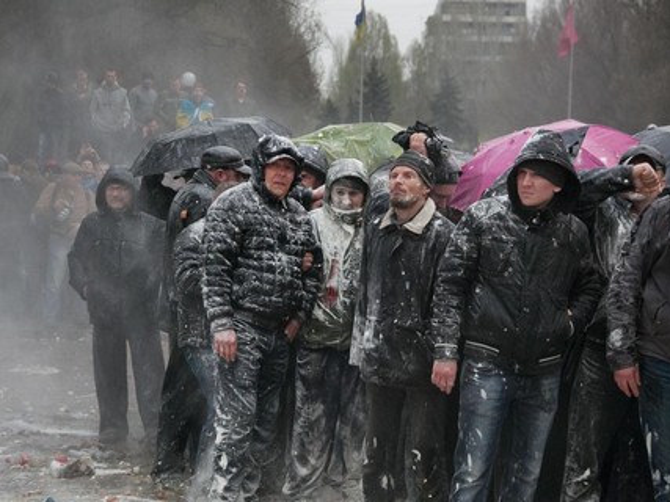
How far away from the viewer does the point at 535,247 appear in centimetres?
568

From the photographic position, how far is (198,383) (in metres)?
7.80

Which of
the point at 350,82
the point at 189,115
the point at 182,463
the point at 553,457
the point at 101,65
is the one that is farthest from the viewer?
the point at 350,82

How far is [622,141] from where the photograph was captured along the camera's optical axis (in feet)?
28.7

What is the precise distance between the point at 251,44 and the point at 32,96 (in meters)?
11.4

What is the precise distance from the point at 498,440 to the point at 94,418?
16.3ft

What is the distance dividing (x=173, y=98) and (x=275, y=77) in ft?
47.9

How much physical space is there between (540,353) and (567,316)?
240 mm

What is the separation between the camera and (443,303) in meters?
5.76

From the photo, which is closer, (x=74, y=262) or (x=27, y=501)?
(x=27, y=501)

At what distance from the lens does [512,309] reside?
5.66 metres

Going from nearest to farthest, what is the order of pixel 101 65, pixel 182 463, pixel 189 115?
1. pixel 182 463
2. pixel 189 115
3. pixel 101 65

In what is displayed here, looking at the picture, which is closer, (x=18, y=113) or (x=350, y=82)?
(x=18, y=113)

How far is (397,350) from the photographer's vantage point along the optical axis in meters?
6.15

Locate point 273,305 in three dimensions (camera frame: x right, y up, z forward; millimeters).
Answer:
(-340, -301, 6634)

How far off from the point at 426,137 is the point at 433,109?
56.5 m

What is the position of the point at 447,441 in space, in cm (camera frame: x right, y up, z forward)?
(60, -102, 636)

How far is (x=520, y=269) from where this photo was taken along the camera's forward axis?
566 centimetres

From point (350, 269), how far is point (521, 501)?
1.95 meters

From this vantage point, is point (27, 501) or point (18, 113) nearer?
point (27, 501)

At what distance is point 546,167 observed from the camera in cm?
575

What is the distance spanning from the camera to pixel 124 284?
8886mm

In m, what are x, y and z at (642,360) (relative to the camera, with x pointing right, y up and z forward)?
(1.43, -0.51, 5.49)
